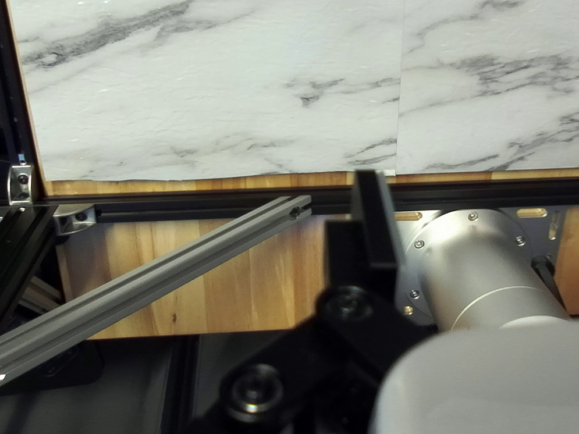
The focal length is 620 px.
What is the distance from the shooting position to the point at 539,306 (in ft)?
1.43

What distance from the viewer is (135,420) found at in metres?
0.97

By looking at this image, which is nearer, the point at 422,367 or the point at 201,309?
the point at 422,367

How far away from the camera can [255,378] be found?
0.313 feet

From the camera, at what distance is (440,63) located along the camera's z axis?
50.1 cm

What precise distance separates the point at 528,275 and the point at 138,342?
79.1 centimetres

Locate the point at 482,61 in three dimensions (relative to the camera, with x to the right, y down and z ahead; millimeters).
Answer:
(161, -130, 503)

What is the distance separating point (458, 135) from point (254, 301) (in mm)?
250

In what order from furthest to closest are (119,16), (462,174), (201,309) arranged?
(201,309)
(462,174)
(119,16)

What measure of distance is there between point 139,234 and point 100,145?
9.3cm

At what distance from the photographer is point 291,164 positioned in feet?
1.76

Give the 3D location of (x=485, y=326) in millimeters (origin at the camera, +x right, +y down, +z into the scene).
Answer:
(141, 79, 445)

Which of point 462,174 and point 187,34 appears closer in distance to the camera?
point 187,34

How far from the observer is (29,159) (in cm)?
52.5

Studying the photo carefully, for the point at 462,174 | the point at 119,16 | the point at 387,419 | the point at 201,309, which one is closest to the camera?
the point at 387,419

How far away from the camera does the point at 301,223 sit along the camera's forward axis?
0.57 meters

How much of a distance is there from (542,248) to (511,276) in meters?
0.14

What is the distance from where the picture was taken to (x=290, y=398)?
9.4 cm

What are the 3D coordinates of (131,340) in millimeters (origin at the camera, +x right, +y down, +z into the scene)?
(-278, 217, 1104)

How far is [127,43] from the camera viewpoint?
48.0cm

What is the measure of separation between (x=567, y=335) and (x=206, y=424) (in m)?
0.05

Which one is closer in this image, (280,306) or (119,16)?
(119,16)

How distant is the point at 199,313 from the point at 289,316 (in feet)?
0.29
